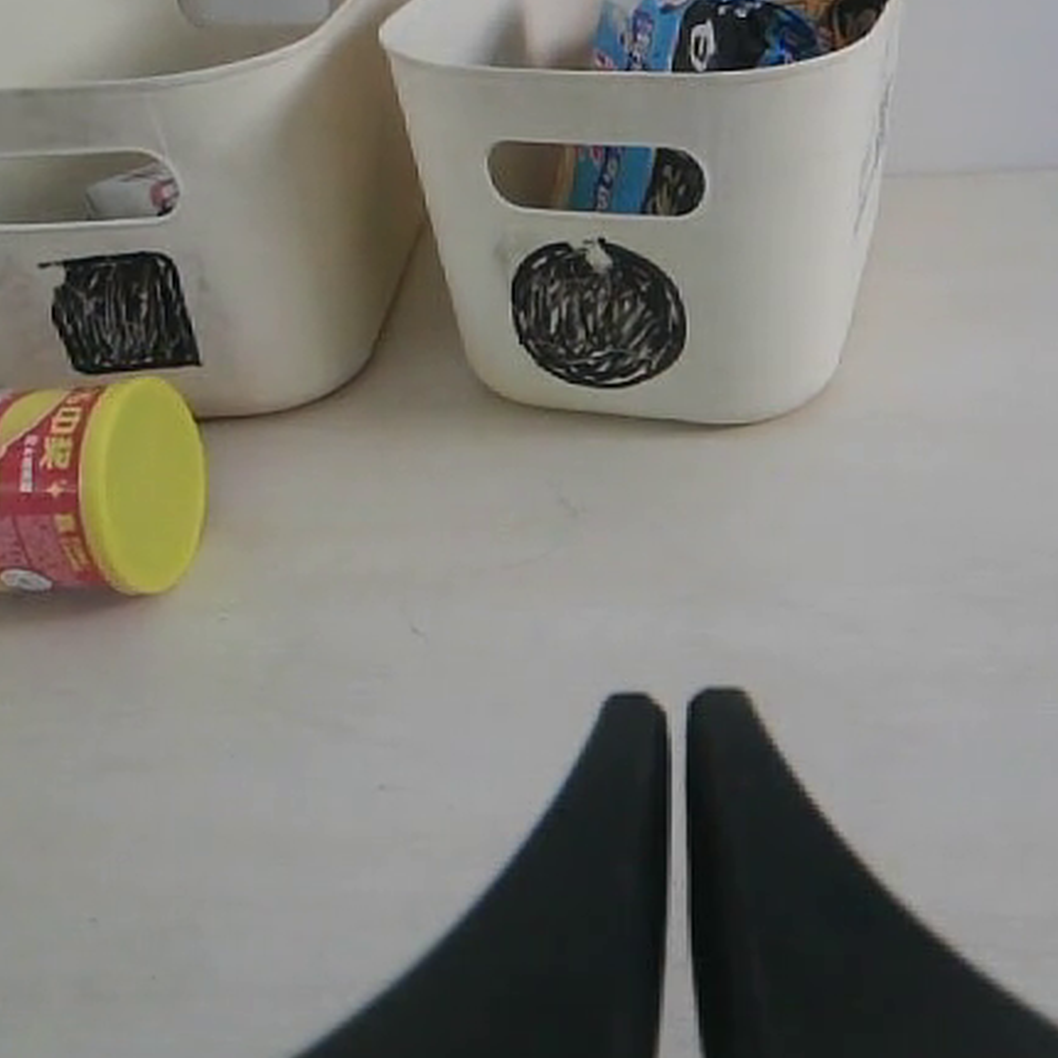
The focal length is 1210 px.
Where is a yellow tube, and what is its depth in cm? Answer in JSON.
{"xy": [33, 490], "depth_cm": 37.0}
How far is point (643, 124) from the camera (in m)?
0.39
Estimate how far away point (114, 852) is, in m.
0.33
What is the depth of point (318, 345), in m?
0.48
